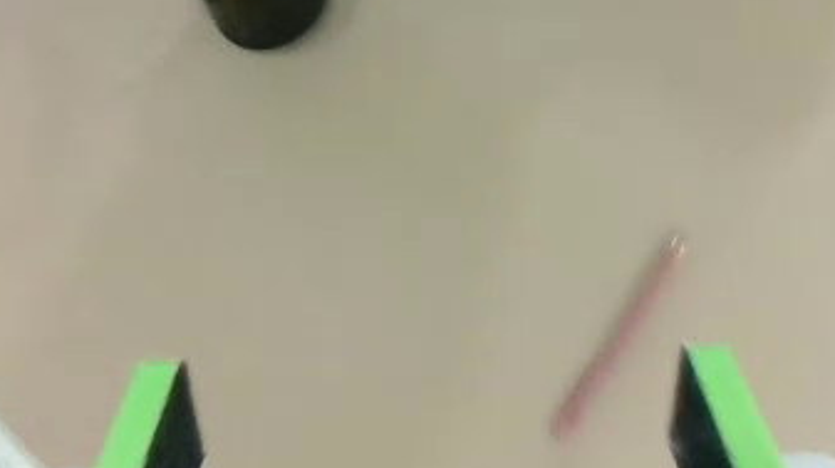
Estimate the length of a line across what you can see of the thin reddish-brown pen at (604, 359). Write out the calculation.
True size ≈ 13.9 cm
Edge pixels: (555, 436), (682, 238)
Apparent size = √((682 − 555)² + (436 − 238)²) = 235 px
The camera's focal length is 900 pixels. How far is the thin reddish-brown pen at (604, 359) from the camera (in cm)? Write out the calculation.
Depth = focal length × true size / apparent size = 900 × 13.9 / 235 = 53.2 cm
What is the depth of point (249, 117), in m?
0.572
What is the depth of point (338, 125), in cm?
56.5
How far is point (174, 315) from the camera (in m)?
0.536
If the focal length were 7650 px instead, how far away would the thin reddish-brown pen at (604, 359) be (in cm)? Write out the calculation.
Depth = focal length × true size / apparent size = 7650 × 13.9 / 235 = 452.5 cm
